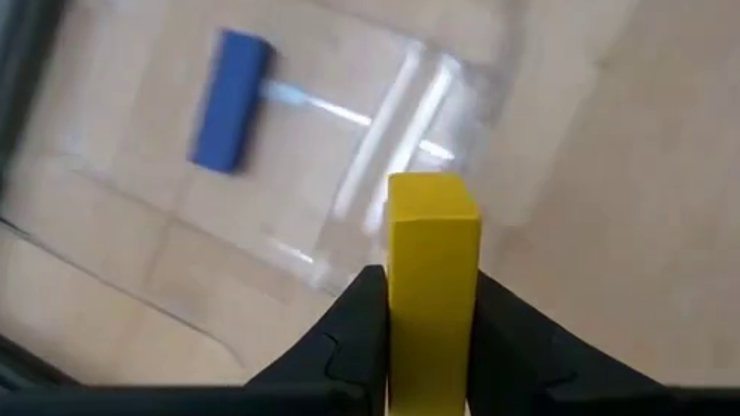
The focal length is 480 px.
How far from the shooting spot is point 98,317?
30.2 cm

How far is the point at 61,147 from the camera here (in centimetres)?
29.9

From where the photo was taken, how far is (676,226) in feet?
0.761

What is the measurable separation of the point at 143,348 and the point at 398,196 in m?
0.271

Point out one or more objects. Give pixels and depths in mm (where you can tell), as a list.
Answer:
- clear bin (119,262)
- yellow bar (430,297): 81 mm

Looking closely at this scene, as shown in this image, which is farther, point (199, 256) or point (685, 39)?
point (199, 256)

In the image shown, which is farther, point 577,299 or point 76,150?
point 76,150

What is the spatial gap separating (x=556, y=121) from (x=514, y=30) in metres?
0.050

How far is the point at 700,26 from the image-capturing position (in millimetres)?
225

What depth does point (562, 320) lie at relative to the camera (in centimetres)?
24.5

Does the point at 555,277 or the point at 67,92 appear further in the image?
the point at 67,92

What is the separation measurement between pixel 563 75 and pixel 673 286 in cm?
11.8

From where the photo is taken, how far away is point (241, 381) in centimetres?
28.5

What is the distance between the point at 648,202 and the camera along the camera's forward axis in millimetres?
234

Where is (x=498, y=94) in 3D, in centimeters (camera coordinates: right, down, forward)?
(6.6, -5.8, 24.5)

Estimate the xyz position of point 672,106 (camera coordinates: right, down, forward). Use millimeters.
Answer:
(146, -49, 229)

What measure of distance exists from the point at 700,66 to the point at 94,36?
0.332 m

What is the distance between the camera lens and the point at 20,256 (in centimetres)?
31.1
